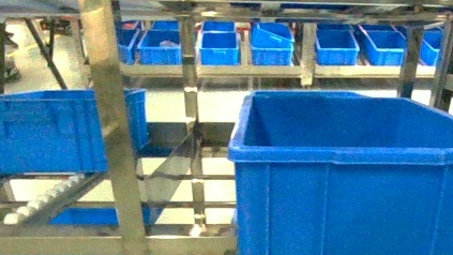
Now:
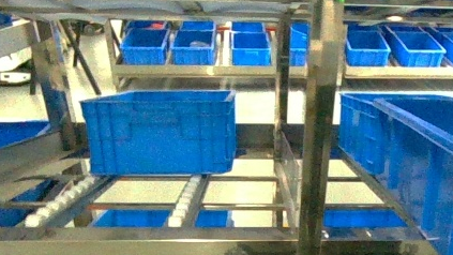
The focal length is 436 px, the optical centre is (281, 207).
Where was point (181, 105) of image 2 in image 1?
[54, 103]
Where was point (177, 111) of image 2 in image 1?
[51, 109]
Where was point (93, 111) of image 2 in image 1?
out of view
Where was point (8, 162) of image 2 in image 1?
out of view
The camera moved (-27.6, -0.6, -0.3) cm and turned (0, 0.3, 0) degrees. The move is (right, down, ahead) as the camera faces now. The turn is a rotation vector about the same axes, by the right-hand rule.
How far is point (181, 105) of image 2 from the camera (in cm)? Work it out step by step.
In image 1: (54, 103)
Lens distortion: small
Corrected for the turn = (54, 103) rotated by (0, -0.3, 0) degrees = (51, 103)
Shift in x = 51 - 181 = -130 px
Pixels from centre = 51 - 281 = -230 px
Depth = (focal length · move right - pixels from centre · move ahead) / shift = (436 · (-27.6) - (-230) · (-0.3)) / (-130) = (-12033.6 - 69) / (-130) = -12102.6 / (-130) = 93.1 cm
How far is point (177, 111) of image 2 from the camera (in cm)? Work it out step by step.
In image 1: (51, 109)
Lens distortion: small
Corrected for the turn = (51, 109) rotated by (0, -0.3, 0) degrees = (48, 109)
Shift in x = 48 - 177 = -129 px
Pixels from centre = 48 - 281 = -233 px
Depth = (focal length · move right - pixels from centre · move ahead) / shift = (436 · (-27.6) - (-233) · (-0.3)) / (-129) = (-12033.6 - 69.9) / (-129) = -12103.5 / (-129) = 93.8 cm
